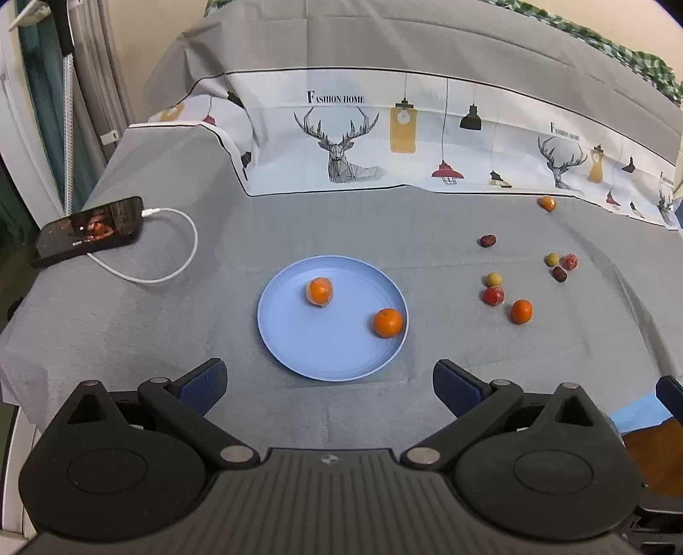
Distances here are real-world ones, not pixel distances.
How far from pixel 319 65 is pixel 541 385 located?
71.8 cm

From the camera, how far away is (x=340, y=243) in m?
0.528

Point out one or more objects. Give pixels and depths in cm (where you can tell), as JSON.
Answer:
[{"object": "white cable", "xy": [196, 242]}, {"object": "grey-covered worktop", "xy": [213, 324], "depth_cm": 38.8}, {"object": "blue plate", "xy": [324, 354], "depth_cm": 39.5}, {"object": "phone", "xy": [89, 230], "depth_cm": 28.6}]

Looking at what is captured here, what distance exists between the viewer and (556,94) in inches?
21.39

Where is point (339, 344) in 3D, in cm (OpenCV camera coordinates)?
(0.8, 7.6, 40.5)

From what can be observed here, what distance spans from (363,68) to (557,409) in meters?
0.708

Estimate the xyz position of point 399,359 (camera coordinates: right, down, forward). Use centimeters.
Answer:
(8.6, 9.6, 39.7)

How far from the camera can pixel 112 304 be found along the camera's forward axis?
26.5 cm

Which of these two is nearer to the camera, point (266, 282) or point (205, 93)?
point (266, 282)

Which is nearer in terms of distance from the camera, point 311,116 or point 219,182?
point 219,182

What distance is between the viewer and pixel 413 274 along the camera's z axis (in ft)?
1.602

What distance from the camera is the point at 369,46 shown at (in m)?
0.534

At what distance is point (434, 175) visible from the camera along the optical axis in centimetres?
66.4

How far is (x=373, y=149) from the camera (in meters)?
0.669

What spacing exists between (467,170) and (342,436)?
2.096 feet

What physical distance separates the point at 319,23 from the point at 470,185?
1.625 ft

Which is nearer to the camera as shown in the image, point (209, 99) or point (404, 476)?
point (404, 476)

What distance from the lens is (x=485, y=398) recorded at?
90 mm
